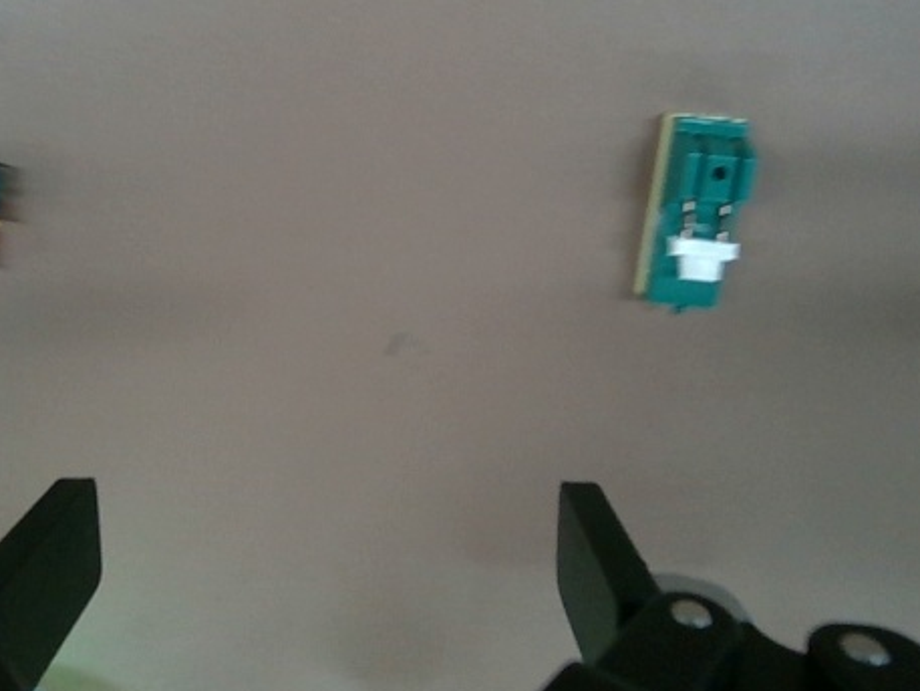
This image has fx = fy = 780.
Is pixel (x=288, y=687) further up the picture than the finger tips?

no

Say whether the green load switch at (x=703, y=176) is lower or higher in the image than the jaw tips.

higher

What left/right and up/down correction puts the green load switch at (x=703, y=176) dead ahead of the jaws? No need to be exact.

right: 8 inches, up: 3 inches

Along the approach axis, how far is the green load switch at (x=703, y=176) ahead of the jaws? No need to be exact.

12 inches

